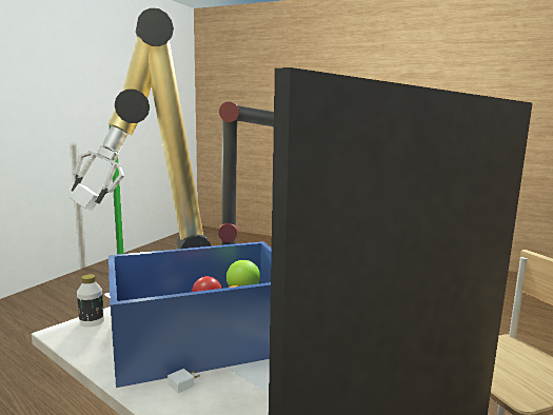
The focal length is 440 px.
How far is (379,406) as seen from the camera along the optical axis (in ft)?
2.442

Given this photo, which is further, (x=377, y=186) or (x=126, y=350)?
(x=126, y=350)

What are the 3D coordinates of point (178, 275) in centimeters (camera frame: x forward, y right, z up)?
(113.8, -25.2, -17.5)

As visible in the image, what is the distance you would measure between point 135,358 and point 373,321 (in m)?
0.464

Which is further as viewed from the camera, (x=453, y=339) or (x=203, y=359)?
(x=453, y=339)

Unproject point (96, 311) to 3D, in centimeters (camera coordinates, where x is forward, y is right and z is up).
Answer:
(107.5, -43.7, -25.2)

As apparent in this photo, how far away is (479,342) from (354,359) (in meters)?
0.771

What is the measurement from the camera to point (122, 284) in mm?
1093

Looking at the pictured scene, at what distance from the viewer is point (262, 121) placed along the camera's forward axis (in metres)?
1.230

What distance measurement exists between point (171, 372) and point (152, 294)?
0.292m

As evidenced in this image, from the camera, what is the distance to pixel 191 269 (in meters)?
1.147

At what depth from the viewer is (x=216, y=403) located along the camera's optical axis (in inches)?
31.48

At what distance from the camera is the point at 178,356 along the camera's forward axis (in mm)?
873

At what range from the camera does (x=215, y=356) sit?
0.902 metres

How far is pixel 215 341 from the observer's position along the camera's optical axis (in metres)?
0.895

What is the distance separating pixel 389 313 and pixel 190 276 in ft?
1.957

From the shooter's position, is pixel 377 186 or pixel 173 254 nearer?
pixel 377 186
